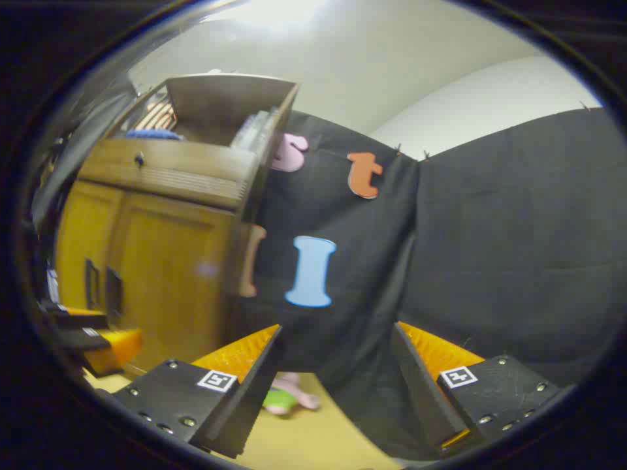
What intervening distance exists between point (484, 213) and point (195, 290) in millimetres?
902

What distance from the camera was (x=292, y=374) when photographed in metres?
0.547

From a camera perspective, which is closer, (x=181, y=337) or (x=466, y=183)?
(x=181, y=337)

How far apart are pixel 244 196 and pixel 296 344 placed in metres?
0.661

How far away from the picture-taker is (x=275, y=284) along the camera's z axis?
754 mm

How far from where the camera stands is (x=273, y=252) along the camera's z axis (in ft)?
2.561

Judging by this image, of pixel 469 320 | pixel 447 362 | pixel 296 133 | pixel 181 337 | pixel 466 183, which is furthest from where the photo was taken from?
pixel 296 133

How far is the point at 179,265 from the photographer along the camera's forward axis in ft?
1.128

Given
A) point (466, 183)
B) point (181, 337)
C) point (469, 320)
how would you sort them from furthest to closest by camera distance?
point (466, 183)
point (469, 320)
point (181, 337)

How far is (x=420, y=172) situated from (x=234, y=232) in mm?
1049

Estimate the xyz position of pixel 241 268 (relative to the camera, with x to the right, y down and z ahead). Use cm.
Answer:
(-24.2, 12.6, 66.4)

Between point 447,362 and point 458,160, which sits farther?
point 458,160

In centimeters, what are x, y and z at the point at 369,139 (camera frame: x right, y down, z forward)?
(29.8, -61.2, 102.6)

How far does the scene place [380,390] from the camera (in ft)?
2.399

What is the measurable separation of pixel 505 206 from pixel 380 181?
24.59 inches

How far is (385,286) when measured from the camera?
87.3 centimetres

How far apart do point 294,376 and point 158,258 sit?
56.4 centimetres

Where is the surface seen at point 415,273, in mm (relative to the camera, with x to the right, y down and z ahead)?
(454, 196, 844)

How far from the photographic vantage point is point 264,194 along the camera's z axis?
825 millimetres

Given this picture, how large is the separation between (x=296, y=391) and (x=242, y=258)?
1.562ft

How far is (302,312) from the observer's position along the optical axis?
2.481 ft

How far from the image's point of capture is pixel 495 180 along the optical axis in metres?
0.534

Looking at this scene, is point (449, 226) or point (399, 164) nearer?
point (449, 226)
